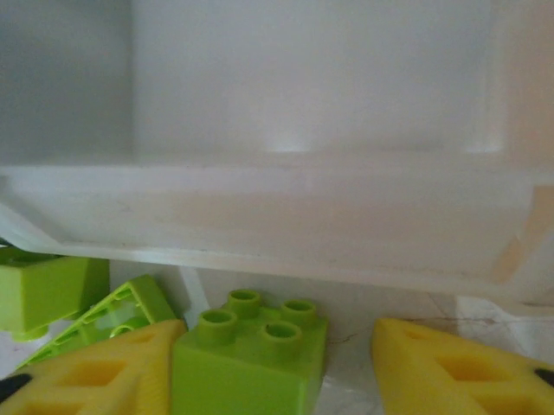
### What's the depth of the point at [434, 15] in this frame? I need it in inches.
3.2 inches

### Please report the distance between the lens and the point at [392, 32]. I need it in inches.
3.3 inches

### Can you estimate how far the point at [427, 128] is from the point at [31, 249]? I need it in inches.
4.0 inches

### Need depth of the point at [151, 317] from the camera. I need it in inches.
3.9 inches

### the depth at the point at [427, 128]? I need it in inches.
3.3 inches

